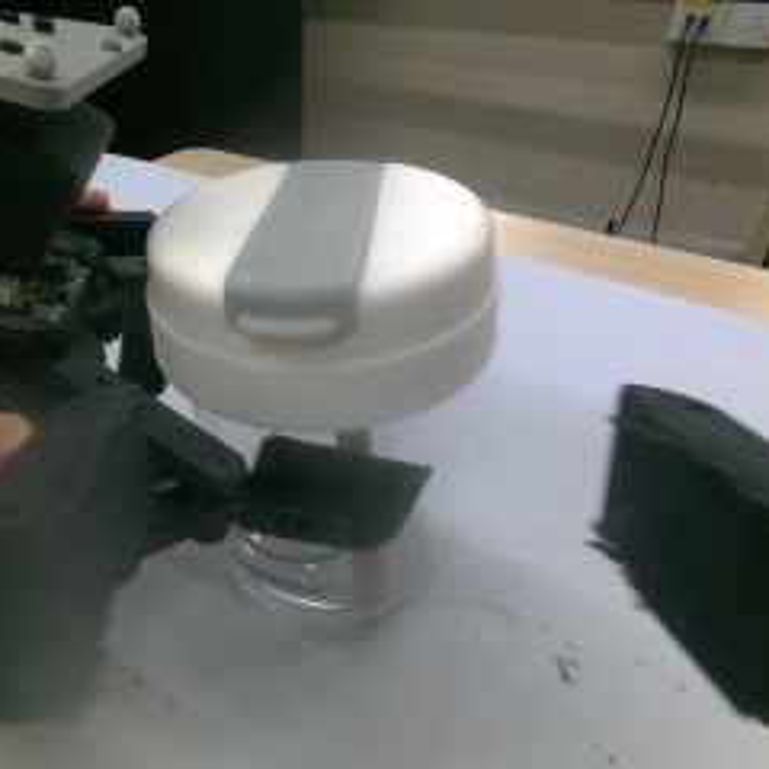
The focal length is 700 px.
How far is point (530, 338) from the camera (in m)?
0.321
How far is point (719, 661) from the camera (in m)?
0.079
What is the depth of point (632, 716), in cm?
17.8
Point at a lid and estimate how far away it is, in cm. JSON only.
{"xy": [325, 283], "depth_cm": 12.8}
